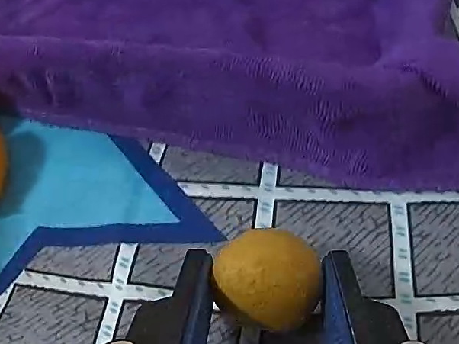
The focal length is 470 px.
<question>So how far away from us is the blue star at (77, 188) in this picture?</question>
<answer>16.0 centimeters.</answer>
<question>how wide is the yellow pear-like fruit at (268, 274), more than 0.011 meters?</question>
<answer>Yes.</answer>
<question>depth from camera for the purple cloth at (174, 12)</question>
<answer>22.6 centimeters.</answer>
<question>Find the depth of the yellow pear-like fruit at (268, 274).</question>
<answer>10.5 centimeters.</answer>
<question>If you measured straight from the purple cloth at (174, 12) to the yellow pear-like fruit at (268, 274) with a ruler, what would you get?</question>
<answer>16.1 centimeters.</answer>
